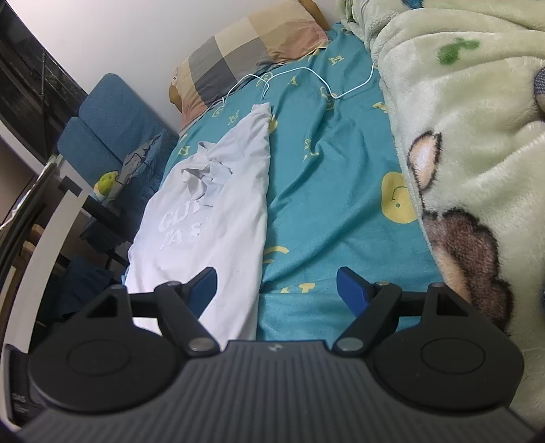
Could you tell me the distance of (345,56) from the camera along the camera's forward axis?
59.3 cm

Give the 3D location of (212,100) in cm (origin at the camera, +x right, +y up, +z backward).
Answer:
(-26.1, 45.5, -94.0)

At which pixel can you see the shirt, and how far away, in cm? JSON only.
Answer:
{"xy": [211, 218], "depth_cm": 35.4}

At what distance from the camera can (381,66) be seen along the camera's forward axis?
25.5 centimetres

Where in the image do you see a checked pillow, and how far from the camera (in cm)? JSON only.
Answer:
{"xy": [245, 58], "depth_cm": 87.6}

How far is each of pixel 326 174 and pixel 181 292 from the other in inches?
12.01

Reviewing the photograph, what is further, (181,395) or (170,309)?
(170,309)

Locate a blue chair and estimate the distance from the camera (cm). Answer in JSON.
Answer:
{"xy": [112, 126], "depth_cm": 121.2}

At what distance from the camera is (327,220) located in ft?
0.996

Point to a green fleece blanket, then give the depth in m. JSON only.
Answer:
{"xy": [470, 143], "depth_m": 0.115}

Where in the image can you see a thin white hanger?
[315, 73]

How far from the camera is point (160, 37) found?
98.5 cm

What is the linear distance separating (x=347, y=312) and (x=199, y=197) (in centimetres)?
38.2

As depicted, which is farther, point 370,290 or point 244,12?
point 244,12

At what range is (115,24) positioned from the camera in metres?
0.864

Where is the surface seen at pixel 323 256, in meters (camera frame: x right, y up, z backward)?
(0.051, -0.049, -0.273)

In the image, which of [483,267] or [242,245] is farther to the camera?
[242,245]

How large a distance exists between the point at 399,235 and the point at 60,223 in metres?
0.970

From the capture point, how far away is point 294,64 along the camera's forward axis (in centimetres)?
75.3

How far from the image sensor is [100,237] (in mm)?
1205

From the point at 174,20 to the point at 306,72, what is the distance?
0.870 m

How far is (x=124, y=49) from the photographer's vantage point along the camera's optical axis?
985 millimetres
